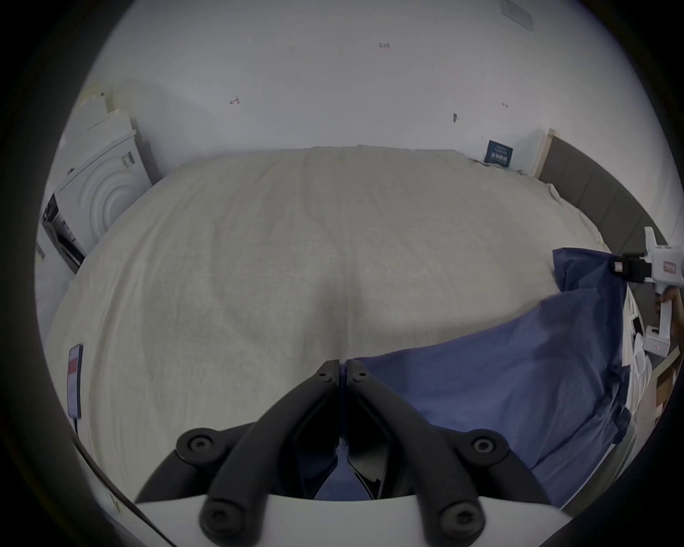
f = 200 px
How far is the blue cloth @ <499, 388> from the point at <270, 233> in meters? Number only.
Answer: 0.385
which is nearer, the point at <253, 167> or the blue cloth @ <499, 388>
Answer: blue cloth @ <499, 388>
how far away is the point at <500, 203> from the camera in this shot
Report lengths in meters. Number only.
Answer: 0.423
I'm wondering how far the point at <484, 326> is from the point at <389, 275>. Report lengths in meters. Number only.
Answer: 0.147
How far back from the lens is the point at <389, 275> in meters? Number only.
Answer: 0.267
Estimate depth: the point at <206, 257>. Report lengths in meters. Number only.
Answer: 0.288
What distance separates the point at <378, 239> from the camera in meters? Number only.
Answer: 0.312
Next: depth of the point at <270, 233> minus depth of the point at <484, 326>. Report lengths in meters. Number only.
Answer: 0.106
